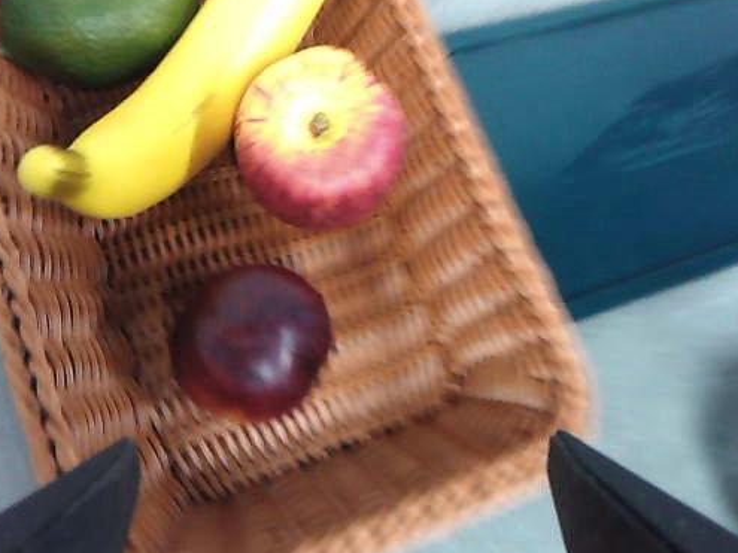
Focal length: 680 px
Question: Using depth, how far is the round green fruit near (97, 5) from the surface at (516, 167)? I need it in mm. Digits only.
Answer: 205

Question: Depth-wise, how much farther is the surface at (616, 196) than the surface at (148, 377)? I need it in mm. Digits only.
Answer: 71

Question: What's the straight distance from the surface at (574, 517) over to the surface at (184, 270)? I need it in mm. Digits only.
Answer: 228

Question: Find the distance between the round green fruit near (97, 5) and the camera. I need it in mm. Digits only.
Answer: 268

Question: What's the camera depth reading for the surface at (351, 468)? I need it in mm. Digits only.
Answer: 272

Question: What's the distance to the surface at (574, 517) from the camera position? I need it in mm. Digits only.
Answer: 110

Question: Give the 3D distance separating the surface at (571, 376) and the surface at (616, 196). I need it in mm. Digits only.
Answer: 135

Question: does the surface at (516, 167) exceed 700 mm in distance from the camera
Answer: no

